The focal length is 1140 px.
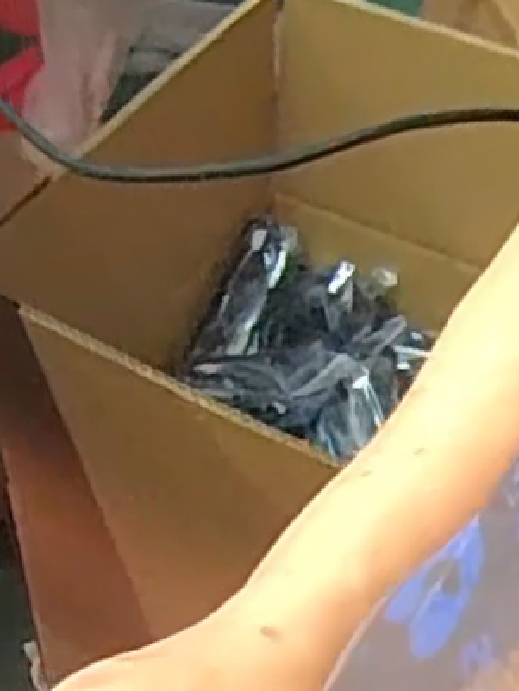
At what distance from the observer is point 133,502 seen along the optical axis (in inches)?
25.70

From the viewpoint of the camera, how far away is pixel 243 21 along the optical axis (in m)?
0.818

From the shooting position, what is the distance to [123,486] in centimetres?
64.9

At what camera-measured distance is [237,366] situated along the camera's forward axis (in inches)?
34.45

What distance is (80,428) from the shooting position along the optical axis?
63.6 centimetres

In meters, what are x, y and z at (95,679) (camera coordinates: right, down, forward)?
(-0.043, 0.087, 0.288)

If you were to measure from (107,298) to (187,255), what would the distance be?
0.072 meters

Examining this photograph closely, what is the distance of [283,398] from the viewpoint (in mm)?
844

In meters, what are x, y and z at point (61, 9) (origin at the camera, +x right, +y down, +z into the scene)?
(-0.203, -0.339, 1.204)

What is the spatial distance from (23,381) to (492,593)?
1.612ft

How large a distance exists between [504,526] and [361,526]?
0.131 metres

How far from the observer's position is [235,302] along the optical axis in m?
0.947

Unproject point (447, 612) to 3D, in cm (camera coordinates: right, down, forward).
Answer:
(3.6, 5.1, 21.5)

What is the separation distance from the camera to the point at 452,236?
3.163 ft

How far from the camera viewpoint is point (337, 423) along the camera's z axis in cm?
85.0

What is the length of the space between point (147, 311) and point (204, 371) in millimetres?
74
